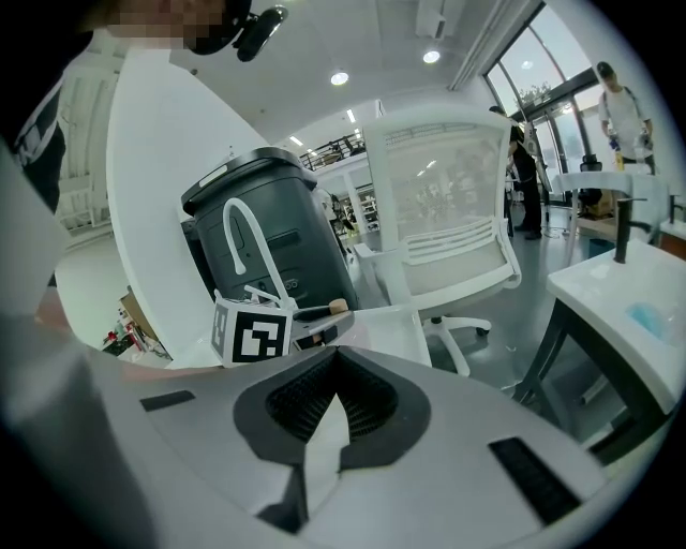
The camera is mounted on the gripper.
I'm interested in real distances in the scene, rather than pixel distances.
Point (x=299, y=144) and point (x=421, y=205) are 6262mm apart.
Point (x=407, y=150) and point (x=280, y=234) are 452mm apart.
Point (x=340, y=173) and point (x=238, y=184) are 5374mm apart.
Point (x=421, y=205) has a depth from the camera of 374mm.
The camera's distance to point (x=299, y=144) is greater than its distance to point (x=280, y=234) by 4185mm.
From the look of it, point (x=407, y=150) is 292mm from the camera.
